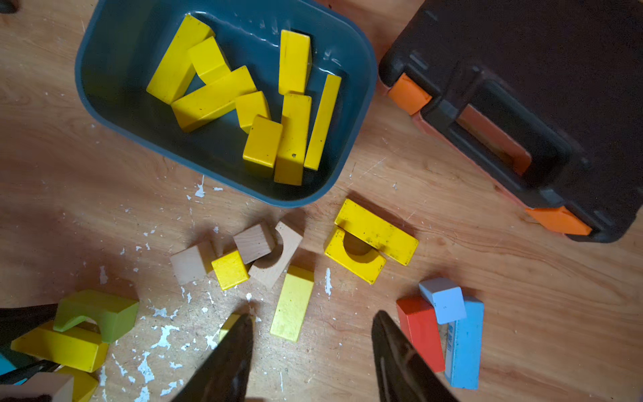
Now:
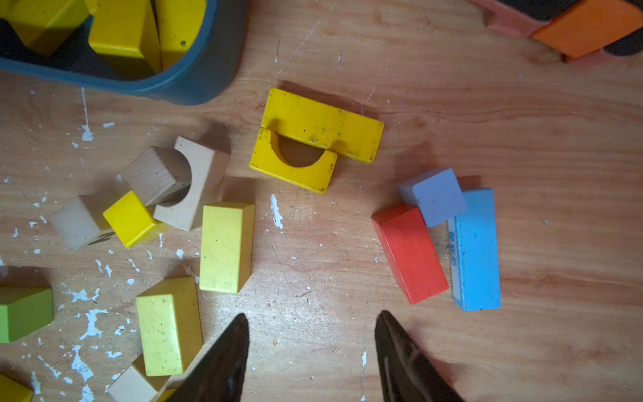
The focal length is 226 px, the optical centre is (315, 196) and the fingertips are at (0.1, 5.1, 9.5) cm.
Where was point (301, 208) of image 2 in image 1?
[347, 283]
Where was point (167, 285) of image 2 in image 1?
[235, 320]
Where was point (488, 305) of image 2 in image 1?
[468, 386]
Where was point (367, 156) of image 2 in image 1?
[403, 261]
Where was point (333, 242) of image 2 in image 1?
[365, 313]
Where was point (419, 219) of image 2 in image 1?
[433, 317]
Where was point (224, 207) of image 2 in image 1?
[301, 278]
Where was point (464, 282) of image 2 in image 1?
[455, 366]
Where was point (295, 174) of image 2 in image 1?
[355, 266]
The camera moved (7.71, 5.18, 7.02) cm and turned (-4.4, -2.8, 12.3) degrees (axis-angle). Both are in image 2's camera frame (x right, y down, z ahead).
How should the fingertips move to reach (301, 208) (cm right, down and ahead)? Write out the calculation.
Same point in image 1: (347, 283)
Lens distortion: small
Corrected for the turn = (347, 283) rotated by (4.4, 2.8, -12.3) degrees = (373, 255)
Shift in x = 373 − 301 = 72 px
Pixels from centre = 373 − 315 = 58 px
Depth = (focal length × move right − pixels from centre × move ahead) ÷ shift = (226 × 7.71 − 58 × 7.02) ÷ 72 = (1742.46 − 407.16) ÷ 72 = 1335.3 ÷ 72 = 18.5 cm
Right of the camera = (x − centre x) × depth ÷ focal length = (301 − 315) × 18.5 ÷ 226 = -1.1 cm
Down from the camera = (y − centre y) × depth ÷ focal length = (208 − 196) × 18.5 ÷ 226 = 1.0 cm
Offset = (right, down, depth) − fingertips = (-1.1, 1.0, 18.5) − (0.1, 5.1, 9.5) = (-1.2, -4.1, 9.0) cm
If I closed now, would that point be between the fingertips? no
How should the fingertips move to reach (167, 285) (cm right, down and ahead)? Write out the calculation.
Same point in image 1: (235, 320)
Lens distortion: small
Corrected for the turn = (235, 320) rotated by (4.4, 2.8, -12.3) degrees = (275, 309)
Shift in x = 275 − 167 = 108 px
Pixels from centre = 275 − 315 = -40 px
Depth = (focal length × move right − pixels from centre × move ahead) ÷ shift = (226 × 7.71 − (-40) × 7.02) ÷ 108 = (1742.46 − (-280.8)) ÷ 108 = 2023.26 ÷ 108 = 18.7 cm
Right of the camera ≈ -12.3 cm
Down from the camera ≈ 6.9 cm
Offset = (right, down, depth) − fingertips = (-12.3, 6.9, 18.7) − (0.1, 5.1, 9.5) = (-12.4, 1.8, 9.2) cm
If I closed now, would that point be between the fingertips? no
